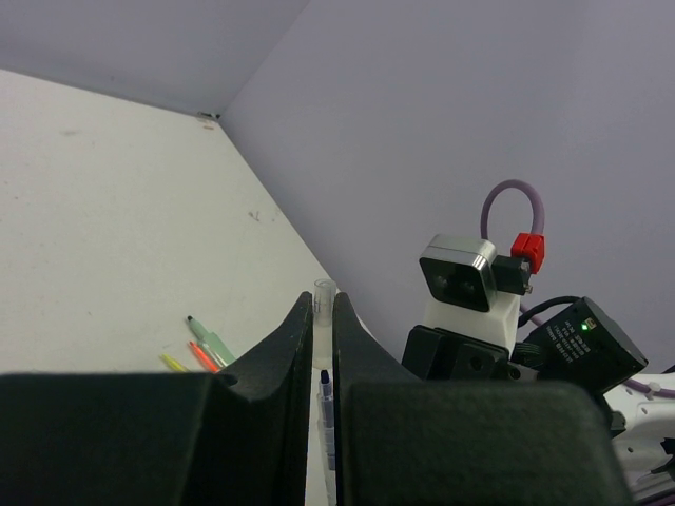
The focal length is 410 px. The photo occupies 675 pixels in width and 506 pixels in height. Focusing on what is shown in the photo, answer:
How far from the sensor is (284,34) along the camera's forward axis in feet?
2.763

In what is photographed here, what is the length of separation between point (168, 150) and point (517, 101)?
1.905 feet

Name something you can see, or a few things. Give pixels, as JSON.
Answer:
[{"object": "small clear cap", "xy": [324, 311]}]

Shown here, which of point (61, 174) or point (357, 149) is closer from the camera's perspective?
point (61, 174)

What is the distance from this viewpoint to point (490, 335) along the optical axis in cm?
24.7

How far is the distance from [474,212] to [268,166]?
1.450ft

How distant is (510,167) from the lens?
26.96 inches

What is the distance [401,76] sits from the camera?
0.748 meters

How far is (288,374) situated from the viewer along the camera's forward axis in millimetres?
85

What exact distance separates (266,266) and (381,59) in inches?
17.29

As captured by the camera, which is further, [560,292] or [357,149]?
[357,149]

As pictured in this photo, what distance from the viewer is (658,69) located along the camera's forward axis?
23.09 inches

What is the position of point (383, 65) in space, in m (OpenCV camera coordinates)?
(0.073, -0.354, 0.762)

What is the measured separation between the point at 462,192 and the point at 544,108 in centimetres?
18.3

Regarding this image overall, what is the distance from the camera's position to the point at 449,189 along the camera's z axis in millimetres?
730

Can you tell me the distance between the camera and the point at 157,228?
543 mm

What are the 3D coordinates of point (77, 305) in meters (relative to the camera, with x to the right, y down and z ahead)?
(-0.260, 0.048, 0.396)
